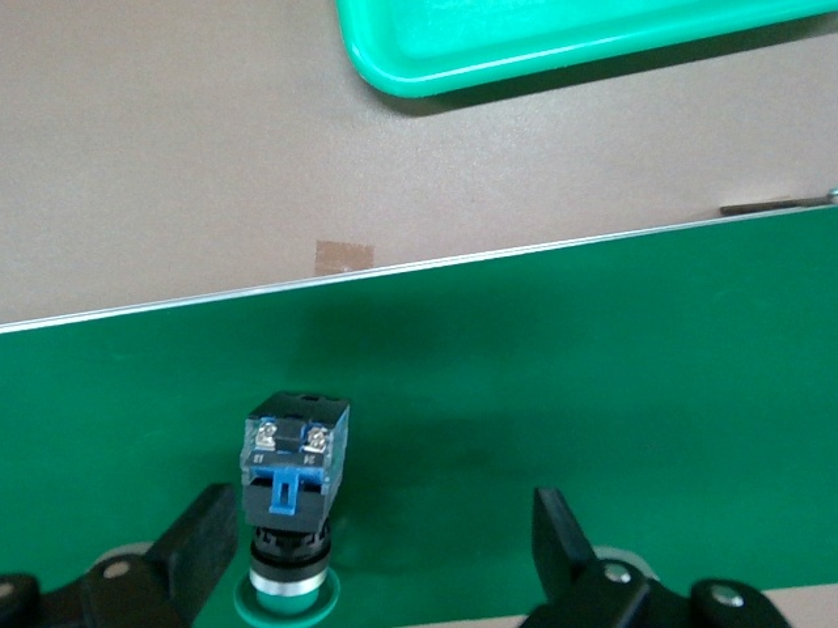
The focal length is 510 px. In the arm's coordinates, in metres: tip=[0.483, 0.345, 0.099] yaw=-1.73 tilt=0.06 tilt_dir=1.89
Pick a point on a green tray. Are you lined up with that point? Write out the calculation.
Green tray: at (414, 49)
Where the gripper would land: (398, 456)
Offset right in the picture ~ 0.005 m
Offset up in the picture ~ 0.172 m
Picture right, in the arm's axes = (cos(yaw), sin(yaw)) = (cos(-1.73), sin(-1.73)) = (-0.159, -0.987)
Picture up, in the arm's axes = (-sin(yaw), cos(yaw)) = (0.987, -0.159)
Move = offset right * picture right + offset up * picture up = 0.005 * (-0.159, -0.987) + 0.172 * (0.987, -0.159) = (0.169, -0.032) m
New position = tip + move = (0.483, 0.345) + (0.169, -0.032) = (0.652, 0.313) m
Length of the move = sqrt(0.169**2 + (-0.032)**2) = 0.172 m
Lined up (within 0.02 m)? 0.172 >= 0.02, so no
